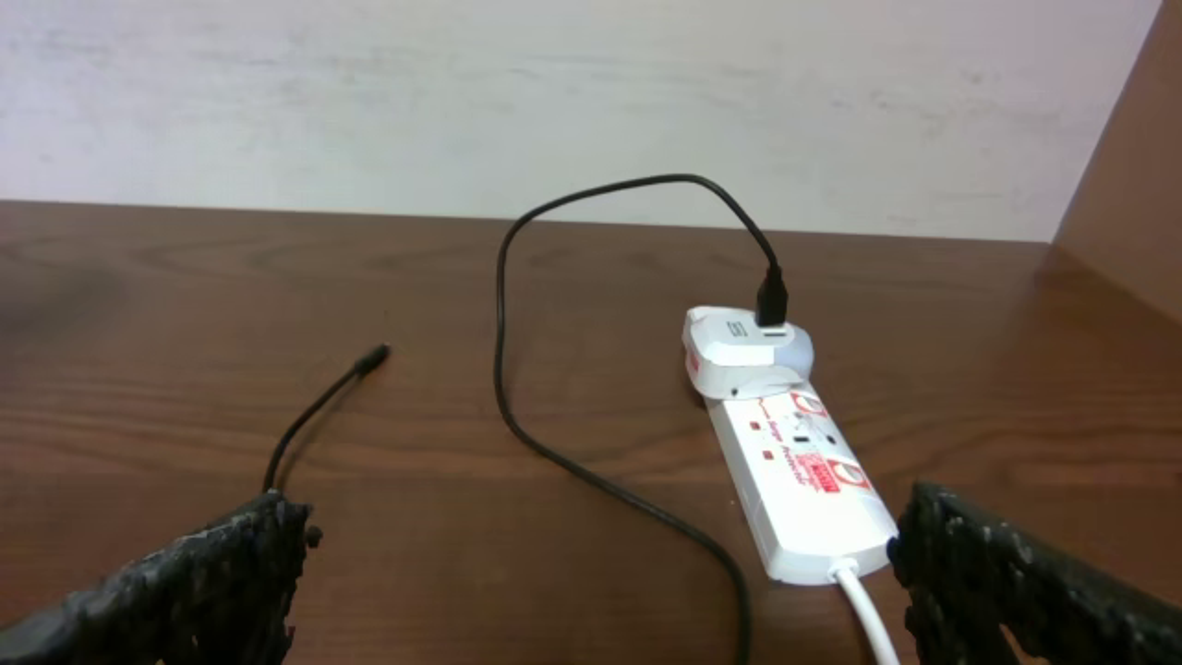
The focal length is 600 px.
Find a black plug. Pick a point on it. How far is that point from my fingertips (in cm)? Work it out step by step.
Where the fingertips would meet: pixel (584, 550), depth ≈ 9.5 cm
Black plug: pixel (772, 292), depth ≈ 34.0 cm
Forward = object depth − fingertip depth = 34.0 − 9.5 = 24.5 cm
Right of the fingertips ≈ 10.7 cm
Down from the fingertips ≈ -5.6 cm
Total distance = √(forward² + right² + down²) = √(24.5² + 10.7² + (-5.6)²) = 27.3 cm
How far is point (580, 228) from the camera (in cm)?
59.9
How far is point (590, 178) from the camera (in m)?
0.585
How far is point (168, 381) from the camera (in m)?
0.369
